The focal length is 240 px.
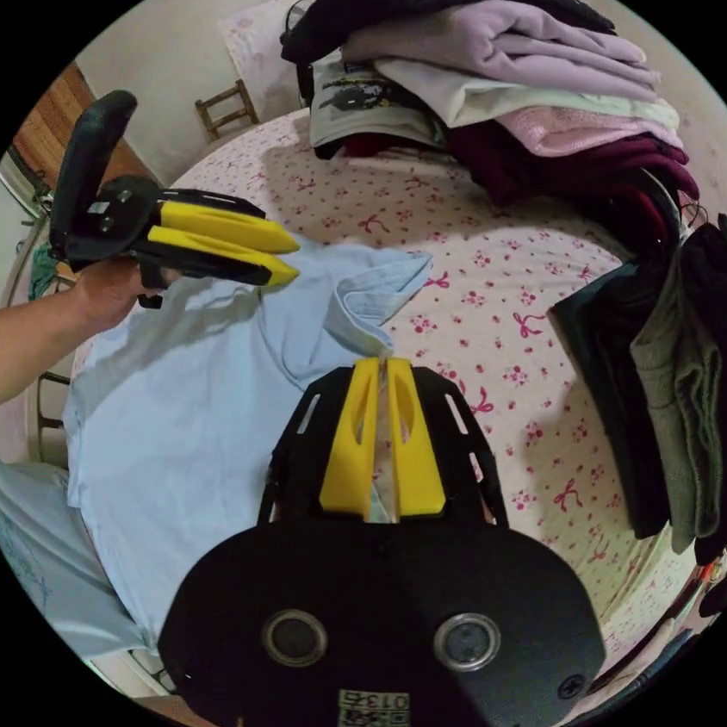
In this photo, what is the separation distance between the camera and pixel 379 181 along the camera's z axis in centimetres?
25.0

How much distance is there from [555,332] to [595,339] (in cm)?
3.9

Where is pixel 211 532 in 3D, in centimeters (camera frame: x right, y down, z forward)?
(-14.7, 15.9, 17.0)

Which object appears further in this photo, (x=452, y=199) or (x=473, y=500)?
(x=452, y=199)

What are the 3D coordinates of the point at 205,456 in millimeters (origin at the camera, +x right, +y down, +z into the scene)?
(-150, 86, 191)

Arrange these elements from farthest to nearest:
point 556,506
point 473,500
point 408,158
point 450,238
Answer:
point 408,158, point 450,238, point 556,506, point 473,500

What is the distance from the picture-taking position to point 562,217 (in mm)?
206

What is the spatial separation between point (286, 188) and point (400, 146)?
17.4 centimetres

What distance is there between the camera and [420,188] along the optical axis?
0.239 meters

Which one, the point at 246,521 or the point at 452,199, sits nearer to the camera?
the point at 246,521

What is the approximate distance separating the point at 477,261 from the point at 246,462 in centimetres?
27.9

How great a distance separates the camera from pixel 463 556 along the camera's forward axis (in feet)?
0.132

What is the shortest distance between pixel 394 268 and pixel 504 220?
0.495ft

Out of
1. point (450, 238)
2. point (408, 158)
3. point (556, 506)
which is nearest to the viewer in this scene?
point (556, 506)

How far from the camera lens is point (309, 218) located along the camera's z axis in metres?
0.246

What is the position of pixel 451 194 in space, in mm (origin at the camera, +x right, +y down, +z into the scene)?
(101, -200, 231)

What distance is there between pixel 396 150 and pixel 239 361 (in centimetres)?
34.4

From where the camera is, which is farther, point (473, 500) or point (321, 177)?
point (321, 177)

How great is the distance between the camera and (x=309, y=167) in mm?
279

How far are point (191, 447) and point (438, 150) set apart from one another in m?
0.470

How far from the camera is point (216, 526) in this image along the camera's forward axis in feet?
0.562

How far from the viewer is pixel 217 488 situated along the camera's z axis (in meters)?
0.181

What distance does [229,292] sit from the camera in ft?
0.770
